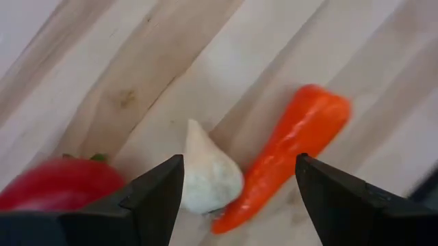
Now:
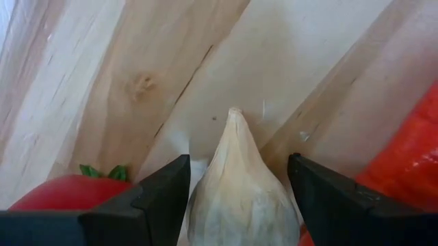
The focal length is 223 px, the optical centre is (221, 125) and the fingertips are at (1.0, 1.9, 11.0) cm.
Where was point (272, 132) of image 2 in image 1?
[211, 129]
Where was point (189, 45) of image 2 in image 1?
[160, 75]
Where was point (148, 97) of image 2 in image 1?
[128, 105]
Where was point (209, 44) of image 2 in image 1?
[172, 76]
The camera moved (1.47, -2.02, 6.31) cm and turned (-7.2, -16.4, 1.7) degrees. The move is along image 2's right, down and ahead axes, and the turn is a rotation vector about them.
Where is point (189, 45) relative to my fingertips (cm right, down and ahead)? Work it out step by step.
In image 1: (160, 75)
Lens distortion: small
Without the rotation = (160, 75) rotated by (7.2, 16.4, -1.7) degrees = (223, 48)
Parallax in x = 223 − 189 = 34 px
Pixels from centre = 223 − 221 = 2 px
Depth = (focal length × move right − pixels from centre × move ahead) ÷ parallax = (223 × 1.47 − 2 × 6.31) ÷ 34 = (327.81 − 12.62) ÷ 34 = 315.19 ÷ 34 = 9.3 cm
Right of the camera = (x − centre x) × depth ÷ focal length = (189 − 221) × 9.3 ÷ 223 = -1.3 cm
Down from the camera = (y − centre y) × depth ÷ focal length = (45 − 125) × 9.3 ÷ 223 = -3.3 cm
From the fingertips = (right, down, depth) − fingertips = (-1.3, -3.3, 9.3) − (1.0, 1.9, 11.0) = (-2.3, -5.2, -1.7) cm
Between the fingers? no
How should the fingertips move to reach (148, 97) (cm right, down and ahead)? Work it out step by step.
In image 1: (128, 105)
Lens distortion: small
Without the rotation = (128, 105) rotated by (7.2, 16.4, -1.7) degrees = (195, 80)
Parallax in x = 195 − 148 = 47 px
Pixels from centre = 195 − 221 = -26 px
Depth = (focal length × move right − pixels from centre × move ahead) ÷ parallax = (223 × 1.47 − (-26) × 6.31) ÷ 47 = (327.81 − (-164.06)) ÷ 47 = 491.87 ÷ 47 = 10.5 cm
Right of the camera = (x − centre x) × depth ÷ focal length = (148 − 221) × 10.5 ÷ 223 = -3.4 cm
Down from the camera = (y − centre y) × depth ÷ focal length = (97 − 125) × 10.5 ÷ 223 = -1.3 cm
From the fingertips = (right, down, depth) − fingertips = (-3.4, -1.3, 10.5) − (1.0, 1.9, 11.0) = (-4.4, -3.2, -0.5) cm
Between the fingers? no
